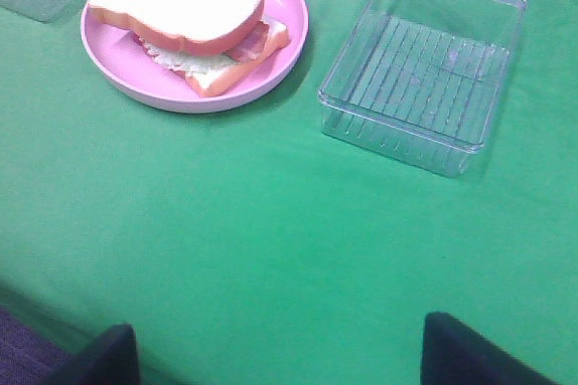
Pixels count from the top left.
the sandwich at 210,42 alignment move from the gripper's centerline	Left: 4.4 cm / up: 6.2 cm
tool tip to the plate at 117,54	41.7 cm
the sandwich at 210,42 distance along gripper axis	34.4 cm
